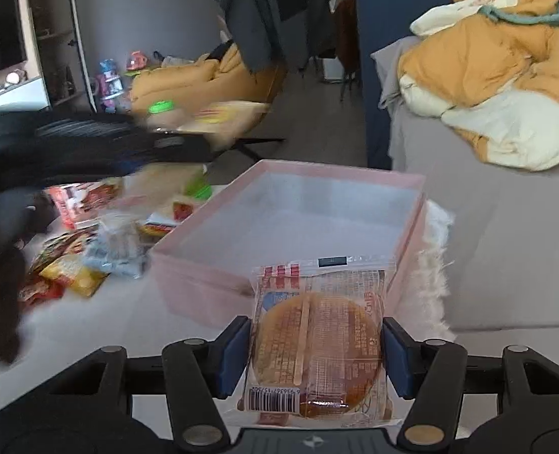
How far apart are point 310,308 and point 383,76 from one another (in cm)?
148.6

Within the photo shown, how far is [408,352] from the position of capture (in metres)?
0.094

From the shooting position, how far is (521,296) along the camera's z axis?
1.321ft

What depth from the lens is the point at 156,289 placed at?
375mm

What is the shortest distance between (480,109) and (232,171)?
1410mm

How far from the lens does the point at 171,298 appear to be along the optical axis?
0.329 m

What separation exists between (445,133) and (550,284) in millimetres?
554

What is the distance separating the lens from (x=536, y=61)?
815 mm

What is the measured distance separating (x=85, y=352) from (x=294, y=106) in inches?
112.27

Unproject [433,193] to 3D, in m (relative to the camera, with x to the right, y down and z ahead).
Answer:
(0.276, -0.061, 0.639)

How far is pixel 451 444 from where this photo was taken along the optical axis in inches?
1.98

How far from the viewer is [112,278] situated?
0.401m

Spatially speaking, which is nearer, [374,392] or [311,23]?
[374,392]

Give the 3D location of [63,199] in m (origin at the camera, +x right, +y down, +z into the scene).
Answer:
(-0.314, -0.041, 0.480)

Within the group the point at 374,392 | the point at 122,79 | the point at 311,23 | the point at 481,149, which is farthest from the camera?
the point at 122,79

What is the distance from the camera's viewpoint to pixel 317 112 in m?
2.724

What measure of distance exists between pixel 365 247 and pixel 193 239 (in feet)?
0.574

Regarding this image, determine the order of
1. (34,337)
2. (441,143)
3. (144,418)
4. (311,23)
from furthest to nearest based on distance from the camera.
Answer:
(311,23) > (441,143) > (34,337) > (144,418)

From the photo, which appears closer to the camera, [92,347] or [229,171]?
[92,347]

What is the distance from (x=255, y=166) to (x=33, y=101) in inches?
88.65

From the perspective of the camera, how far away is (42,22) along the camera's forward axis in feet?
6.332

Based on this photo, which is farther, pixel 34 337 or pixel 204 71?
pixel 204 71

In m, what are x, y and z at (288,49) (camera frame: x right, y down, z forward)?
(0.023, -0.697, 1.364)
